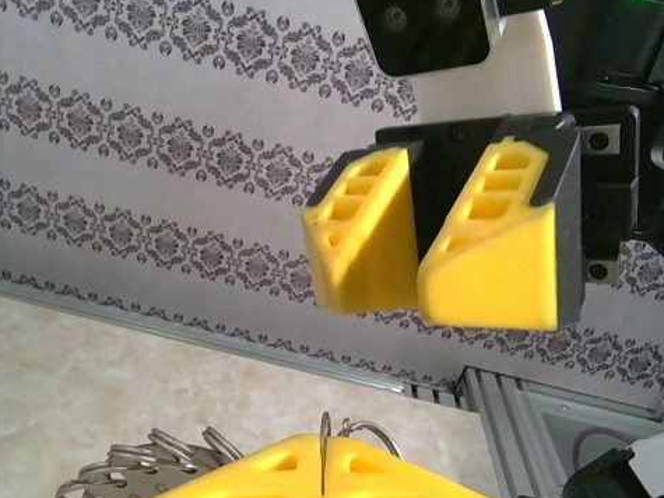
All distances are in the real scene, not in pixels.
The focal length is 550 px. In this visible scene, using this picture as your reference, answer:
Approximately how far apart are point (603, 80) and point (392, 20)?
0.102m

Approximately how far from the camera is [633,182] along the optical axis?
184mm

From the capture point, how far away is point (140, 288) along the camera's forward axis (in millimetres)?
735

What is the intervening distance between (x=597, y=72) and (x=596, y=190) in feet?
0.229

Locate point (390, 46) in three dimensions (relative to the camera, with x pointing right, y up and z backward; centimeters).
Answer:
(2.0, 7.0, -19.4)

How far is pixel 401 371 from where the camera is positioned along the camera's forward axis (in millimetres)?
774

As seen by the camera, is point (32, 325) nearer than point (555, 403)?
Yes

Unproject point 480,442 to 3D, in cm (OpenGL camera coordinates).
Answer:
(17.3, -22.6, -63.8)

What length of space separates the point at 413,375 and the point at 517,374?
14.5 centimetres

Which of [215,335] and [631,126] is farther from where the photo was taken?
[215,335]

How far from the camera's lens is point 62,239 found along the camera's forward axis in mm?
707

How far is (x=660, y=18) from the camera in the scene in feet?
0.731

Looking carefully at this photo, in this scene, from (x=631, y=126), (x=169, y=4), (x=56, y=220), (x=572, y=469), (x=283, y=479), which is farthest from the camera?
(x=56, y=220)

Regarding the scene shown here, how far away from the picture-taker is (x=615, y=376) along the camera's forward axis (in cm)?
76.4

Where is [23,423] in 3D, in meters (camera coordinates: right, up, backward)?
(-0.288, -0.162, -0.497)

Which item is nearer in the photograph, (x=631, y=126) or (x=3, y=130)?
(x=631, y=126)

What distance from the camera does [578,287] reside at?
158 millimetres

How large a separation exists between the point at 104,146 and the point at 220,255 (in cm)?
19.1

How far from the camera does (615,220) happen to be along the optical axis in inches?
7.39

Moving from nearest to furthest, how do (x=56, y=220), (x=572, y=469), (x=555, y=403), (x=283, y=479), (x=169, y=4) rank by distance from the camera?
(x=283, y=479)
(x=169, y=4)
(x=572, y=469)
(x=56, y=220)
(x=555, y=403)

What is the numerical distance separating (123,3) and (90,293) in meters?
0.376

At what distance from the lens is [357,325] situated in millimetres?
745

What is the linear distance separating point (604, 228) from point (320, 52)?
1.516 feet
